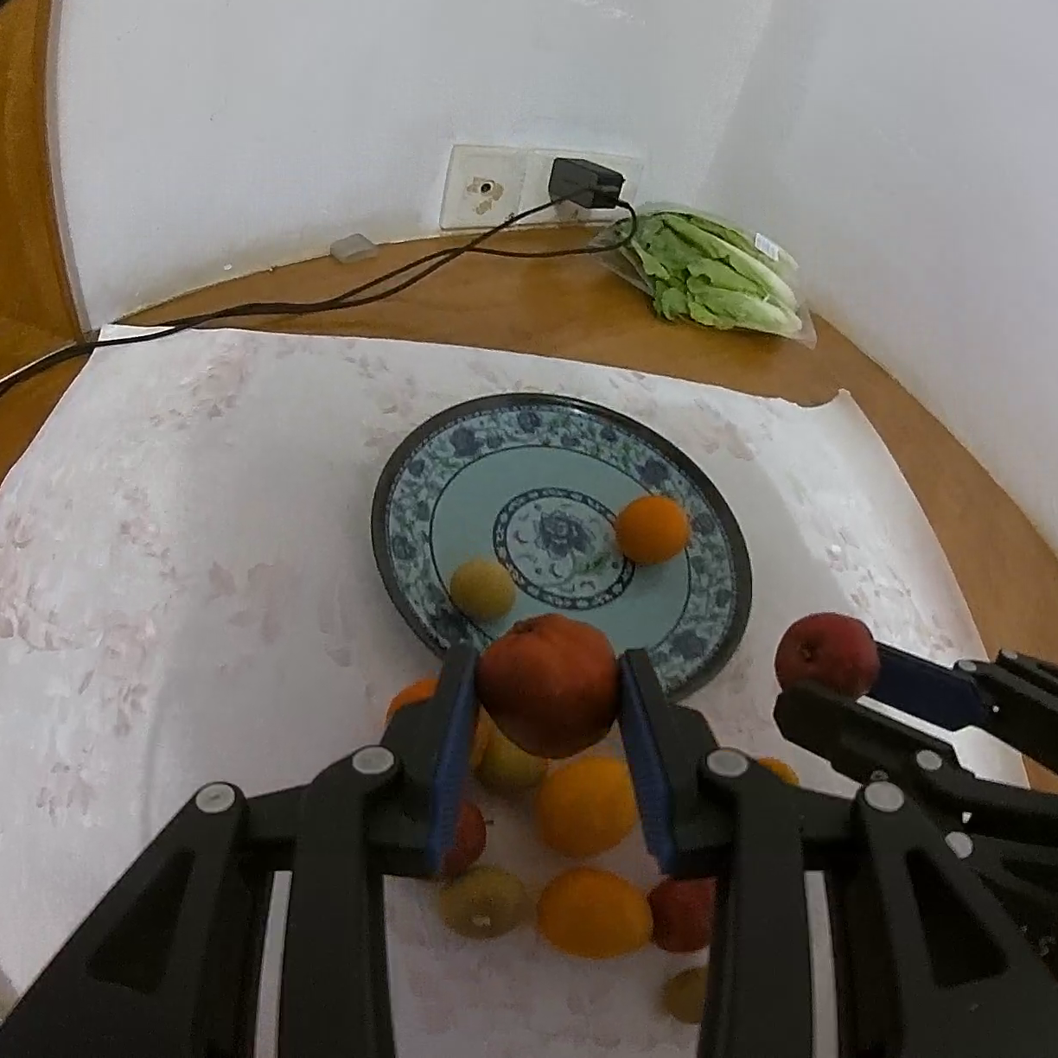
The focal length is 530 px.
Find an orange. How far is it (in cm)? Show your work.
Position in the image: (653, 525)
Opposite edges: (616, 538), (688, 520)
Size in pixels = sqrt((688 - 616)^2 + (538 - 520)^2) = 74 px
True size: about 3.4 cm
Distance from the camera = focal length * true size / size in pixels = 530 * 3.4 / 74 = 24.4 cm
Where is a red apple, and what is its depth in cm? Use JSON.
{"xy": [831, 650], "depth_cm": 12.9}
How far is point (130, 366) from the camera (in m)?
0.25
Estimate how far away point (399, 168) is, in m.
0.37
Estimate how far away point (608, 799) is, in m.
0.15
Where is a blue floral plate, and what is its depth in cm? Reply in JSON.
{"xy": [524, 482], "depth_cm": 25.9}
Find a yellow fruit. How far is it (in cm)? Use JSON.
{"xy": [596, 915], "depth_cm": 12.9}
